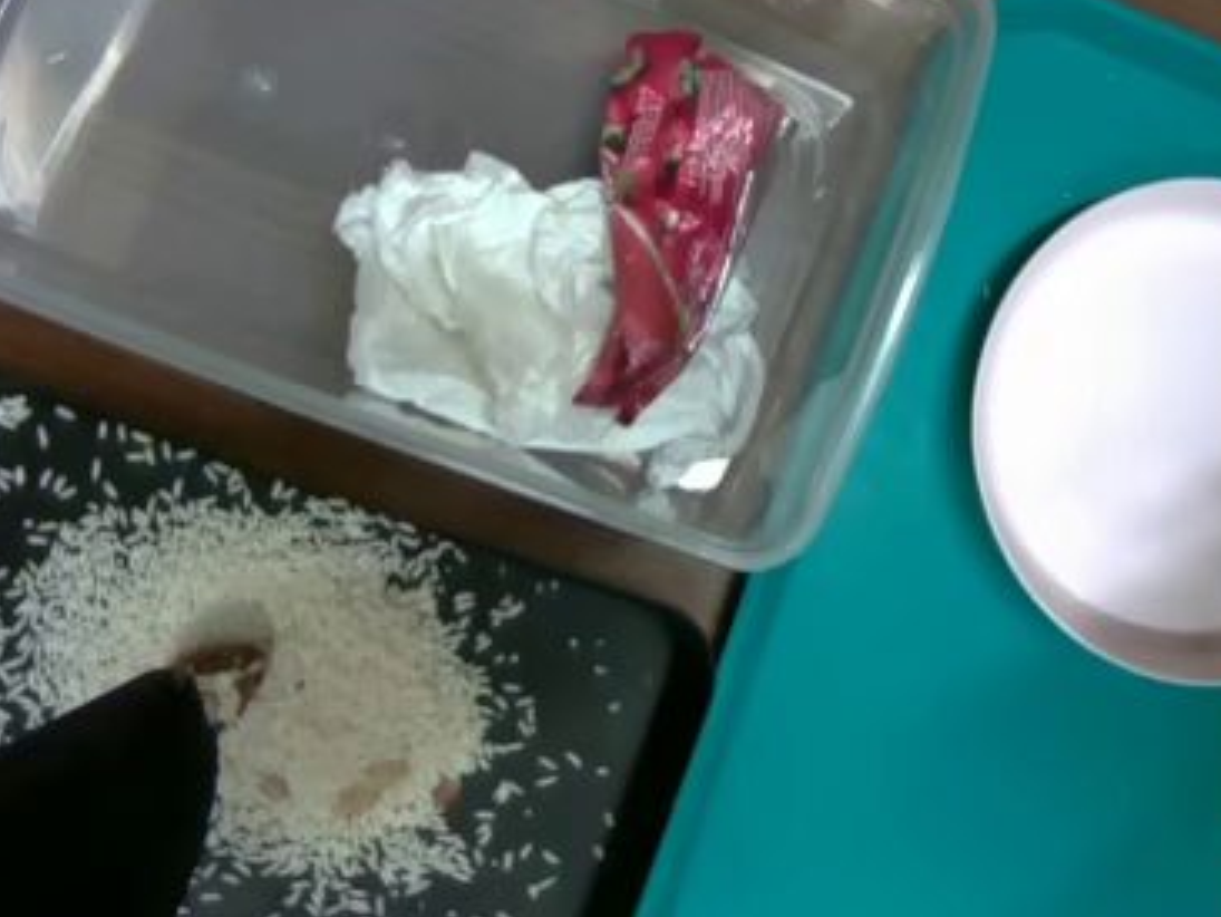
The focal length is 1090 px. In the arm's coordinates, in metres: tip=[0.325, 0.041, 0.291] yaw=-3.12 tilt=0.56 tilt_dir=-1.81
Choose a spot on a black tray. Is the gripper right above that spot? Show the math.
Black tray: pixel (593, 634)
Going straight down, the gripper lands at: (607, 525)
Error right in the picture ≈ -0.001 m
Error up in the picture ≈ -0.043 m
Picture right, in the arm's axes = (cos(yaw), sin(yaw)) = (cos(-3.12), sin(-3.12)) = (-1.000, -0.022)
Picture up, in the arm's axes = (-sin(yaw), cos(yaw)) = (0.022, -1.000)
Move = error right * picture right + error up * picture up = -0.001 * (-1.000, -0.022) + (-0.043) * (0.022, -1.000) = (0.000, 0.043) m
Goal = tip + move = (0.325, 0.041) + (0.000, 0.043) = (0.325, 0.084) m
Distance to move = sqrt(0.000^2 + 0.043^2) = 0.043 m
Lined up (within 0.02 m)? 0.043 >= 0.02, so no
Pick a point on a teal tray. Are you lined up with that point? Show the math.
Teal tray: pixel (958, 791)
Going straight down, the gripper lands at: (607, 525)
Error right in the picture ≈ 0.132 m
Error up in the picture ≈ -0.102 m
Picture right, in the arm's axes = (cos(yaw), sin(yaw)) = (cos(-3.12), sin(-3.12)) = (-1.000, -0.022)
Picture up, in the arm's axes = (-sin(yaw), cos(yaw)) = (0.022, -1.000)
Move = error right * picture right + error up * picture up = 0.132 * (-1.000, -0.022) + (-0.102) * (0.022, -1.000) = (-0.134, 0.099) m
Goal = tip + move = (0.325, 0.041) + (-0.134, 0.099) = (0.191, 0.140) m
Distance to move = sqrt((-0.134)^2 + 0.099^2) = 0.167 m
Lined up (within 0.02 m)? 0.167 >= 0.02, so no
